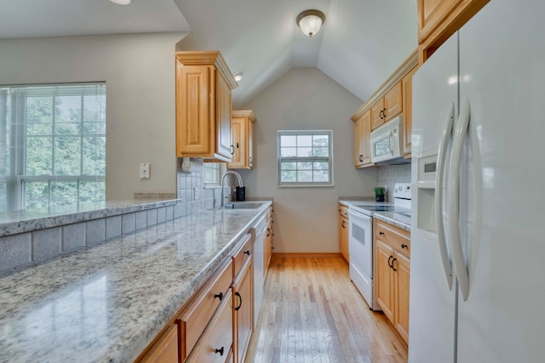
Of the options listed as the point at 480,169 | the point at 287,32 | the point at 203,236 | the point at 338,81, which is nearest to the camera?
the point at 480,169

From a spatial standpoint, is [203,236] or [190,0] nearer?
[203,236]

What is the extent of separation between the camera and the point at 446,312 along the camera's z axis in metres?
0.98

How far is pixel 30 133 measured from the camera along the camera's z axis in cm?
226

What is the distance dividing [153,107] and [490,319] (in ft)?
7.36

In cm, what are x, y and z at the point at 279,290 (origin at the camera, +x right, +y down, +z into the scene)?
(8, 118, 280)

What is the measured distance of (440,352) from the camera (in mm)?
1024

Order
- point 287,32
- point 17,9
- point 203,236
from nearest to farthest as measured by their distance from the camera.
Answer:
1. point 203,236
2. point 17,9
3. point 287,32

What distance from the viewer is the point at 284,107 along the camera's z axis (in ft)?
13.6

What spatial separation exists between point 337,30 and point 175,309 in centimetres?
320

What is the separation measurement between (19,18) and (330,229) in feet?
13.2

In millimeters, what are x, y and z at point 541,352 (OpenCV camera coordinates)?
(644, 411, 619)

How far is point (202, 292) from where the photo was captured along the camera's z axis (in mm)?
817

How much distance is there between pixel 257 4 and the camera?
2295 millimetres

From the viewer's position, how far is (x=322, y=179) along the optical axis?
4.21 metres

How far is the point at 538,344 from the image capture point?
624mm

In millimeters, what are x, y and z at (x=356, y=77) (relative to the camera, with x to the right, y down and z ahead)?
(1150, -1429, 3541)

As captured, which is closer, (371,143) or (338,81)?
(371,143)

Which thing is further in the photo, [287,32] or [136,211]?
[287,32]

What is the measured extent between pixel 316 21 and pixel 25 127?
293cm

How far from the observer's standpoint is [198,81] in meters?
2.01

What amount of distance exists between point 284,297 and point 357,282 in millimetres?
804

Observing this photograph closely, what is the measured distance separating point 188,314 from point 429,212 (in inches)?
43.4
